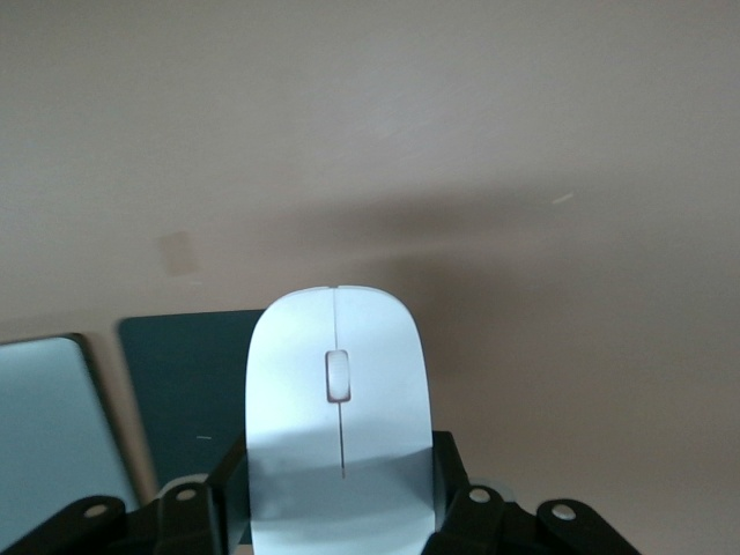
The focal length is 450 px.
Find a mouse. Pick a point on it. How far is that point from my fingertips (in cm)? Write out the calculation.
Where the fingertips would meet: pixel (345, 451), depth: about 16.4 cm
Mouse: pixel (338, 415), depth: about 13.7 cm
Forward = object depth - fingertip depth = 13.7 - 16.4 = -2.7 cm
Right of the fingertips: about -0.1 cm
Down from the fingertips: about -2.1 cm
Straight-line distance = sqrt(forward^2 + right^2 + down^2) = sqrt((-2.7)^2 + (-0.1)^2 + (-2.1)^2) = 3.4 cm
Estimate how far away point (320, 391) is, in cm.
13.9
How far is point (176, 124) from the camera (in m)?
0.29
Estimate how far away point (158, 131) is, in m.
0.29
